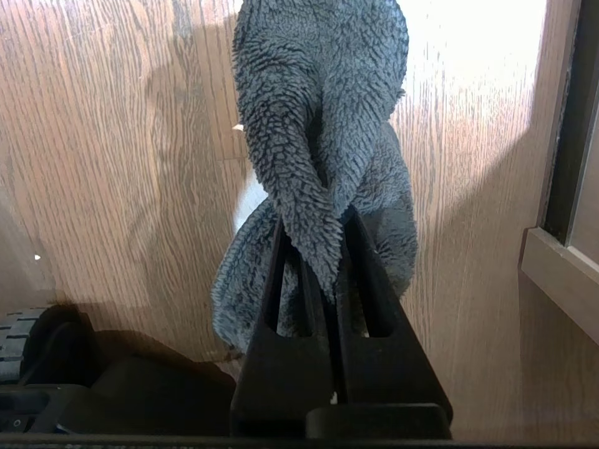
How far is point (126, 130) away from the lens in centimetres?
43.5

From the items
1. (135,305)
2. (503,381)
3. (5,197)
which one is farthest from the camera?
(503,381)

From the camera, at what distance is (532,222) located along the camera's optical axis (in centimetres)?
51.0

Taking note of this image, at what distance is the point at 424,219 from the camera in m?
0.501

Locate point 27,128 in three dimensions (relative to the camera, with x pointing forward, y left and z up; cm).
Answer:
(42.9, 30.3, 10.7)

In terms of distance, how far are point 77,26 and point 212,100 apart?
150 mm

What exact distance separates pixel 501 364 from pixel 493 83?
1.336ft

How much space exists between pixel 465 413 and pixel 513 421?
87 mm

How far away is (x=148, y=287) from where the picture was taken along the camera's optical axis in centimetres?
51.7

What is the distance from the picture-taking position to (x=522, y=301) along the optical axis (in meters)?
0.559

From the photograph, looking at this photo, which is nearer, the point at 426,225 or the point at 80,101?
the point at 80,101

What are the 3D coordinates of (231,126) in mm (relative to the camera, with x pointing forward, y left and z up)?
(439, 77, 108)

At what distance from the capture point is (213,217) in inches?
18.95

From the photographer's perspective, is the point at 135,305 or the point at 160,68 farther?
the point at 135,305

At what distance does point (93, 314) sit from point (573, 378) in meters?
0.713

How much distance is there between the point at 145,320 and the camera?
53.7 cm

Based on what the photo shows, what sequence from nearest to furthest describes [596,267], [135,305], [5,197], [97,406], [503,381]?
[97,406], [596,267], [5,197], [135,305], [503,381]

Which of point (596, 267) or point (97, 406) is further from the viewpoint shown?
point (596, 267)

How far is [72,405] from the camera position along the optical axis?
347 millimetres

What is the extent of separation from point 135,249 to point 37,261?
13.0cm

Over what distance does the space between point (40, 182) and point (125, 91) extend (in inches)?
6.07

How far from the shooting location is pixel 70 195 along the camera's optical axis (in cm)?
46.2

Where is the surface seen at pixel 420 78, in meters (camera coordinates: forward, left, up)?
(0.430, -0.128, 0.156)
